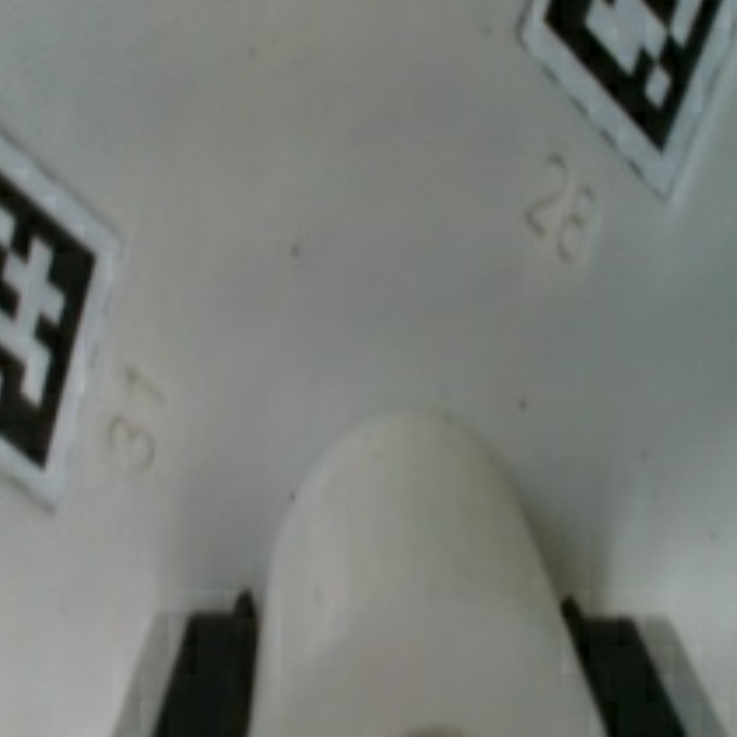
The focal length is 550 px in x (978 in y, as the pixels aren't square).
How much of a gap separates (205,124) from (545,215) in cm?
4.6

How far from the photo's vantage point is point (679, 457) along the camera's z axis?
0.262 ft

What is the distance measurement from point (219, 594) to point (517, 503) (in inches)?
1.74

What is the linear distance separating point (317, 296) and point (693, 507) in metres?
0.06

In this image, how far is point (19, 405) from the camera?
7.7 centimetres

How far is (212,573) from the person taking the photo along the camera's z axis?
8.3 cm

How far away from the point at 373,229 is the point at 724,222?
1.96 inches

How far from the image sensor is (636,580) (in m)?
0.08

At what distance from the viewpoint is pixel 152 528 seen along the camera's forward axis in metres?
0.08

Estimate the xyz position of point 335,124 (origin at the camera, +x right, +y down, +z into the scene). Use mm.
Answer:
(-4, -18, 73)

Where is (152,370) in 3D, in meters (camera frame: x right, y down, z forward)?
(-0.030, 0.000, 0.077)

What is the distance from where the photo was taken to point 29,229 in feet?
0.24

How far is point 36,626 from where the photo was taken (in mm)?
83

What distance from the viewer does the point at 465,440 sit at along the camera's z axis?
0.08 meters

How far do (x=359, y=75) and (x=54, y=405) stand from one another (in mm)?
49

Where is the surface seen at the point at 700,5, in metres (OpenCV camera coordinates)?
(0.044, -0.027, 0.073)

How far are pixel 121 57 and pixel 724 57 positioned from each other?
0.08 meters

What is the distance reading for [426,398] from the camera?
78mm
